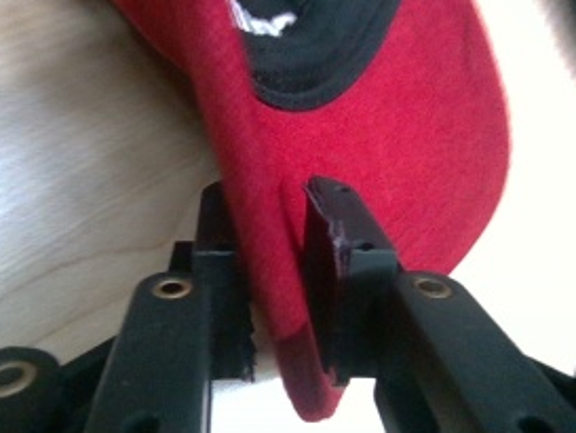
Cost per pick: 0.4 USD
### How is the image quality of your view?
The image is somewhat blurry, with overexposed bright areas.

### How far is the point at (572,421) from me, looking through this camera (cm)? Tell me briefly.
5.3 centimetres.

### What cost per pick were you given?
The cost per pick is 0.4 USD.

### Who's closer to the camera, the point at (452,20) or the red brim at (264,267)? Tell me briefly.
The red brim at (264,267).

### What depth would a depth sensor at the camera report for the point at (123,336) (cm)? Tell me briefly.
It's 6.1 centimetres away.

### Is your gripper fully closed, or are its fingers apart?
My gripper is partly open, with its fingers apart on either side of the red fabric.

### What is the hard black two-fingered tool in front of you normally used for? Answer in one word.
Gripping

